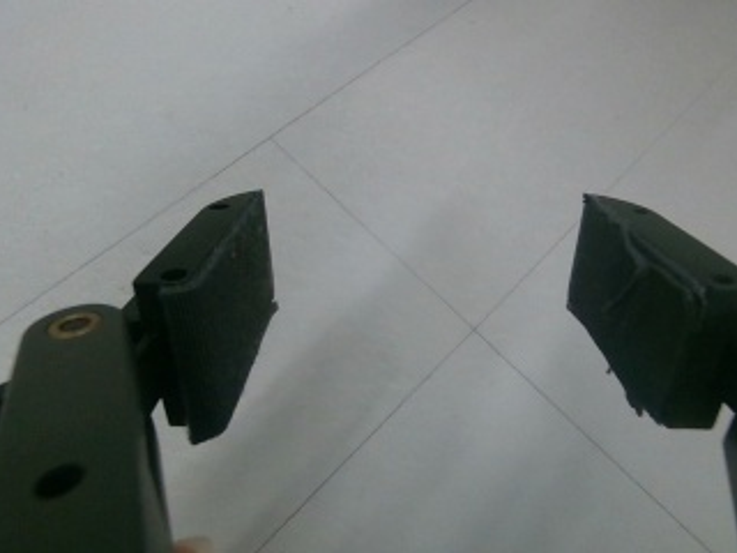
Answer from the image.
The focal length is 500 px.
- which nearer the surface at (427, 72) vs the surface at (263, 392): the surface at (263, 392)
- the surface at (120, 411) or the surface at (434, 187) farther away: the surface at (434, 187)
- the surface at (669, 210) depth (from camera): 16.0 cm
